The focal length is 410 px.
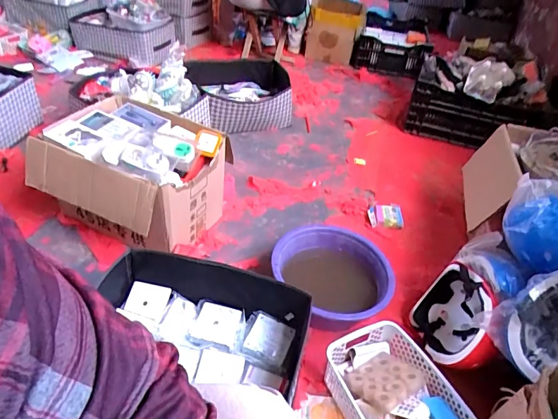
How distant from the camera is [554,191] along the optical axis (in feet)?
2.611

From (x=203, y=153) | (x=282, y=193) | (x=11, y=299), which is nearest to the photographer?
(x=11, y=299)

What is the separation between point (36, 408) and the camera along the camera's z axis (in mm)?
205

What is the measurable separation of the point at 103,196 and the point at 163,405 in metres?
0.804

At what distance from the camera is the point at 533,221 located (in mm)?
800

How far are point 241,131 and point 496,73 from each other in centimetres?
98.4

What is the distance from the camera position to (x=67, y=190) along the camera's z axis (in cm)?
102.7

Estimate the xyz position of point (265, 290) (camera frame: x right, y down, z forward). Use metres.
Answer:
(-0.028, 0.168, 0.853)

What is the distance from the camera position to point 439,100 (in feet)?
5.263

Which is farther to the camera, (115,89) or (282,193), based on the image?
(115,89)

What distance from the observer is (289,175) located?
141.6cm

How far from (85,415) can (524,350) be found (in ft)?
2.609

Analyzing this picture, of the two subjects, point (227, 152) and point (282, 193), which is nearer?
point (227, 152)

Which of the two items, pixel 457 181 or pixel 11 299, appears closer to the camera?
pixel 11 299

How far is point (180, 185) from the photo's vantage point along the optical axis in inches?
39.75

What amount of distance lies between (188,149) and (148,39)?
1.587 metres

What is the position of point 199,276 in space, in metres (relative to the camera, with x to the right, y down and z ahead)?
(-0.167, 0.142, 0.872)

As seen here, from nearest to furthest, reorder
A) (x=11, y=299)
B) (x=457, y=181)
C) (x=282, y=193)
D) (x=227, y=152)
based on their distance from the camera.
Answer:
1. (x=11, y=299)
2. (x=227, y=152)
3. (x=282, y=193)
4. (x=457, y=181)

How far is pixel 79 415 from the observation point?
23.1 cm

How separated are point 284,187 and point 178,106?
1.705ft

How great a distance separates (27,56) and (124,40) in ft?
1.746

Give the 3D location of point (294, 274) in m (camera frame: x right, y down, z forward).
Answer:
(0.039, 0.167, 1.058)

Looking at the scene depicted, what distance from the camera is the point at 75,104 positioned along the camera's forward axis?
161.6 cm
